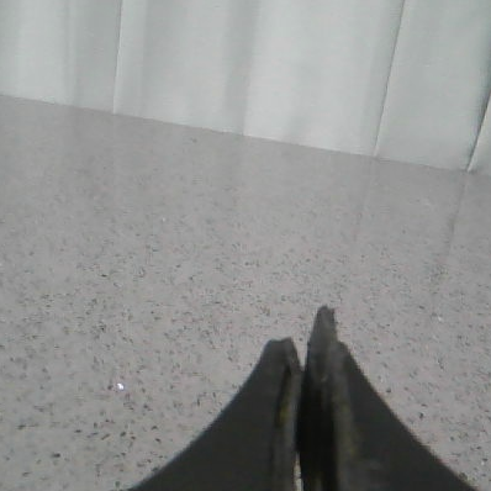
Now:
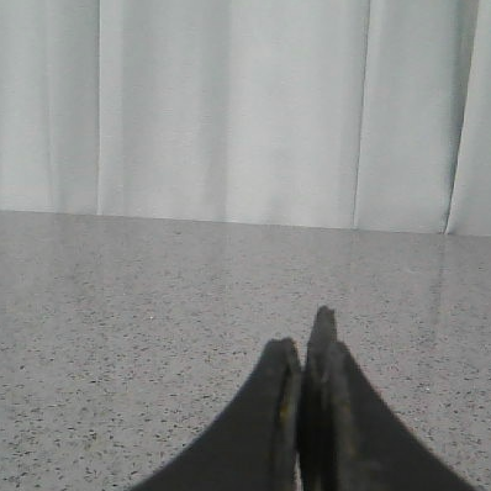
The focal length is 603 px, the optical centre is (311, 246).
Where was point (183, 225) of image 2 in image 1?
[199, 133]
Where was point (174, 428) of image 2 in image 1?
[184, 329]
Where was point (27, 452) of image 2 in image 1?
[35, 335]
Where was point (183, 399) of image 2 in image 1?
[193, 302]
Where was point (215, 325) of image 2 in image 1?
[228, 234]
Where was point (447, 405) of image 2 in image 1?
[459, 337]
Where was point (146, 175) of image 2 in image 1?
[165, 76]
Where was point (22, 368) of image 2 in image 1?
[32, 254]
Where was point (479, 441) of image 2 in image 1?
[489, 374]
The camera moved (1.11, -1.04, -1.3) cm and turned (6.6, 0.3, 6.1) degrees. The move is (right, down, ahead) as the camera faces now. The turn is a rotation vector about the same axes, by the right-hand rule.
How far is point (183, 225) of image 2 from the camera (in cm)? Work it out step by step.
Match in image 1: (199, 133)
Lens distortion: small
With the camera's turn undone = (199, 133) rotated by (-6.6, -0.3, -6.1) degrees = (190, 216)
Disparity in y = 216 - 225 = -9 px, too small to triangulate
Depth ≈ 73.6 cm
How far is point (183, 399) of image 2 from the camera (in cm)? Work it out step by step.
Match in image 1: (193, 302)
Lens distortion: small
With the camera's turn undone = (193, 302) rotated by (-6.6, -0.3, -6.1) degrees = (198, 386)
Disparity in x = 198 - 183 = 15 px
Pixels from centre = 198 - 311 = -113 px
Depth = (focal length · move right - pixels from centre · move ahead) / disparity = (603 · 1.11 - (-113) · (-1.3)) / 15 = (669.33 - 146.9) / 15 = 522.43 / 15 = 34.8 cm
